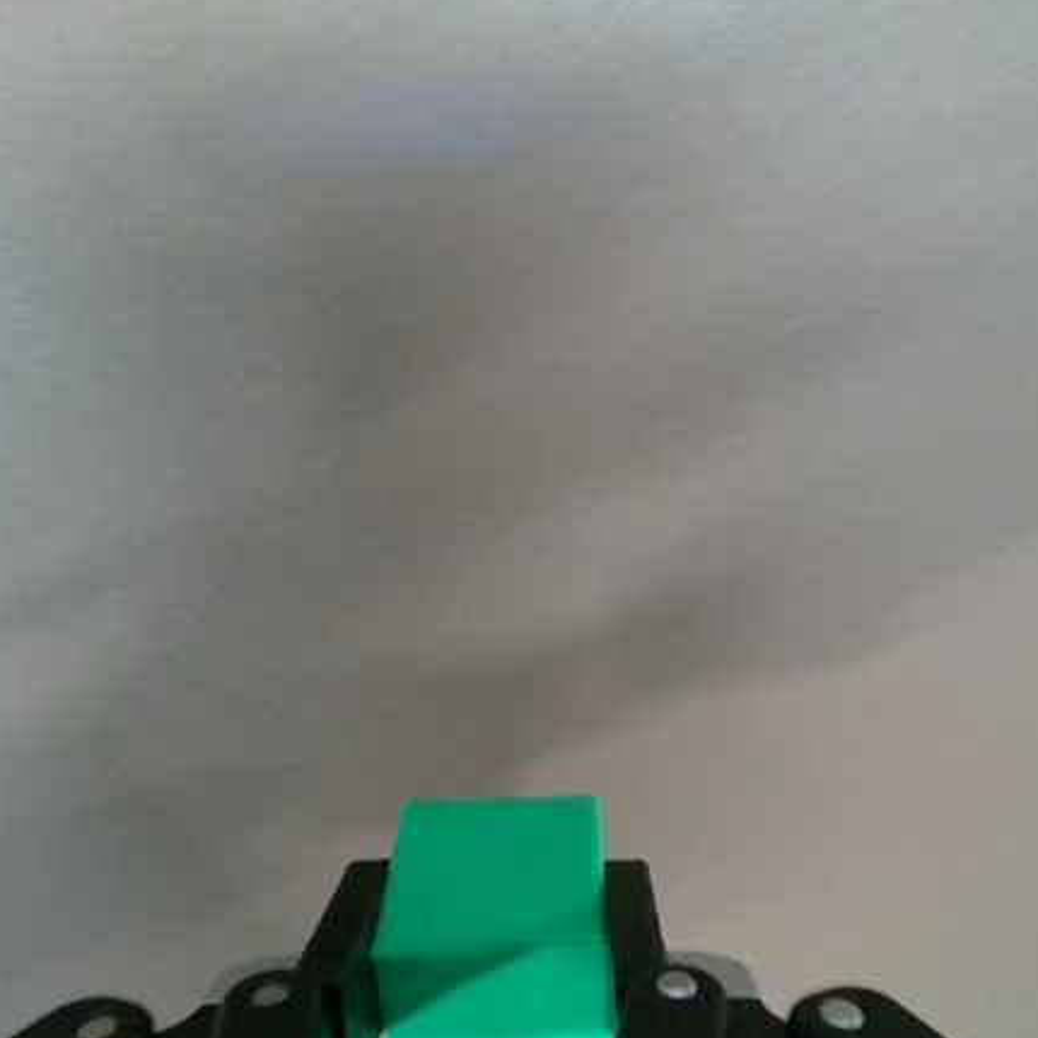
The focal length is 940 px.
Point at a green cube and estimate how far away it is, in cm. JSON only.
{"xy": [491, 957], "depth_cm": 13.4}
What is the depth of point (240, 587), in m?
0.21
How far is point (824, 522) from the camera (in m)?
0.21
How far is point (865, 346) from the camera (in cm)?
18.9
